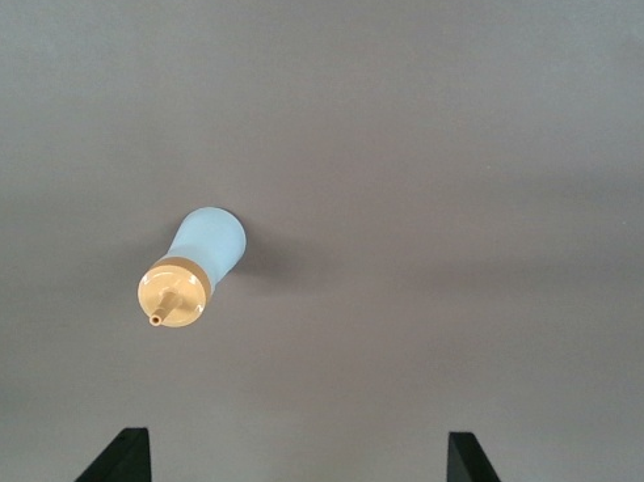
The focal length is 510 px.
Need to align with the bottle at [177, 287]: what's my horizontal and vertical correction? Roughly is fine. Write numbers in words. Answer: eleven centimetres left and one centimetre up
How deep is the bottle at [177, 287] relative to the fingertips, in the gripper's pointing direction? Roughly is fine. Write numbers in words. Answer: twenty-three centimetres
